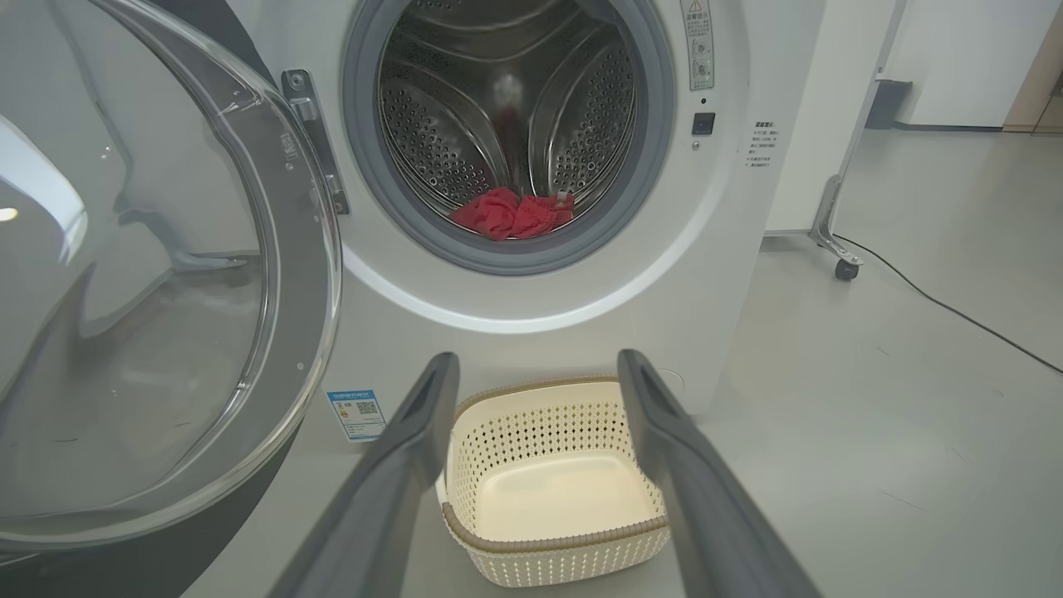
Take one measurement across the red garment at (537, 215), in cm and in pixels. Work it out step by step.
Physical size ≈ 7.4 cm
Edges: (515, 218), (572, 211)
Size in pixels = √((572 − 515)² + (218 − 211)²) = 57 px
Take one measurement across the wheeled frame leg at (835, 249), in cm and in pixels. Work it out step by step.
Physical size ≈ 23.2 cm
Edges: (822, 195), (843, 279)
Size in pixels = √((843 − 822)² + (279 − 195)²) = 87 px
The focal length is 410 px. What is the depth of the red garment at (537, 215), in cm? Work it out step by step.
Distance = focal length × physical size / size in pixels = 410 × 7.4 / 57 = 53.2 cm
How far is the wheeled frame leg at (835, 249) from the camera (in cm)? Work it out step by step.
Distance = focal length × physical size / size in pixels = 410 × 23.2 / 87 = 109.3 cm
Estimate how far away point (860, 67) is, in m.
0.888
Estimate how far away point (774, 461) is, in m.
0.588
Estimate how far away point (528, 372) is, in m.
0.550
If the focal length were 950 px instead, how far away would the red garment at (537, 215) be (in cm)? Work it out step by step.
Distance = focal length × physical size / size in pixels = 950 × 7.4 / 57 = 123.3 cm
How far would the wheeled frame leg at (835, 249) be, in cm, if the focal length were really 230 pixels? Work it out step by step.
Distance = focal length × physical size / size in pixels = 230 × 23.2 / 87 = 61.3 cm
